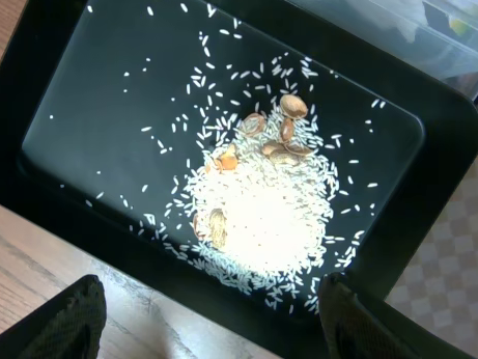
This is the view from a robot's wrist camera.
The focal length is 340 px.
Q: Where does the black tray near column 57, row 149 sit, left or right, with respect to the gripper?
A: left
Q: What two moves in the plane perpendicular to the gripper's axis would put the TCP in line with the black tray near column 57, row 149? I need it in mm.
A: 110 mm left; 20 mm down
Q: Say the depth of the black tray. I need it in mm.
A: 245 mm
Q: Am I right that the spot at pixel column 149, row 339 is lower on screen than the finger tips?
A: yes
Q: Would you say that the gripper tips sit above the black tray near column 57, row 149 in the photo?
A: no
